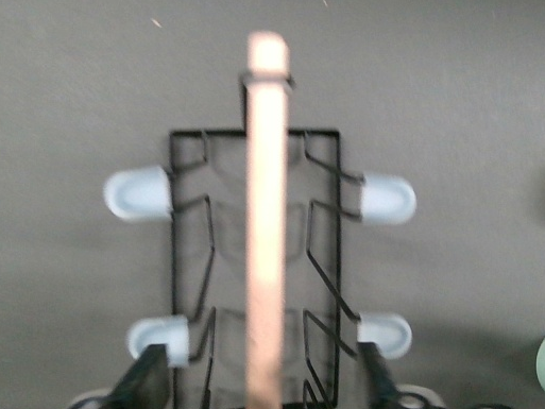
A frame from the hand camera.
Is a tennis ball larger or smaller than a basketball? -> A tennis ball is smaller than a basketball.
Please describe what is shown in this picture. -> The picture shows a black wire rack with pale-tipped prongs on a grey surface, with a long wooden rod running along its centre and dark gripper fingers at the bottom edge.
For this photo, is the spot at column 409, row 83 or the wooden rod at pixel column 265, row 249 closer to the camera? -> The wooden rod at pixel column 265, row 249.
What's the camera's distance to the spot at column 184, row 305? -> Roughly 32.8cm.
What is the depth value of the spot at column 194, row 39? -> Roughly 32.6cm.
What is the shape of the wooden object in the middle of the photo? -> It is long, straight and narrow, like a stick.
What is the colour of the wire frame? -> The wire frame is black.
